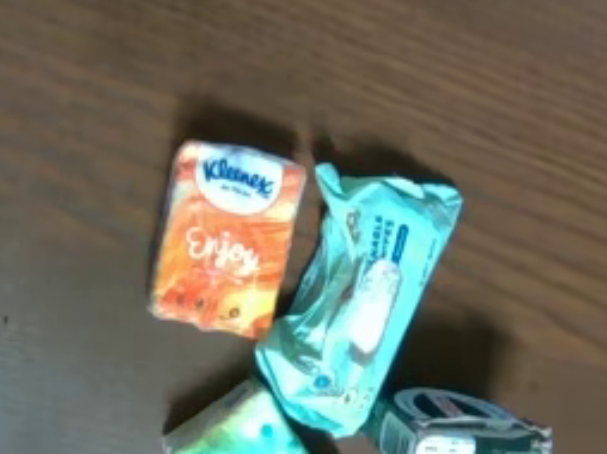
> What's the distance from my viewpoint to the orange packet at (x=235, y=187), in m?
0.313 metres
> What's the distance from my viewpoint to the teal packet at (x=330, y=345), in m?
0.329 metres
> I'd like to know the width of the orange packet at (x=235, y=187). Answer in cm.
5.1 centimetres
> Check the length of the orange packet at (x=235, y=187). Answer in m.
0.075 metres
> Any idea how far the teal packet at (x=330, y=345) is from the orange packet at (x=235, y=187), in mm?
77 millimetres
